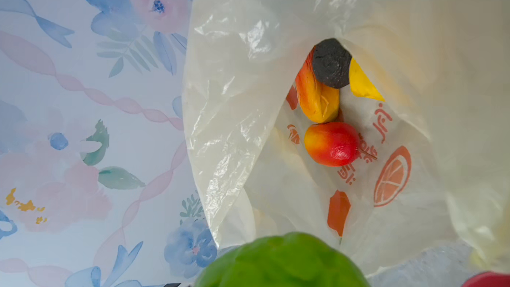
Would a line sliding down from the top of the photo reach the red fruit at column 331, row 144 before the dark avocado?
no

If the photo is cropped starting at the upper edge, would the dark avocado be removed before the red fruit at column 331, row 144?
yes

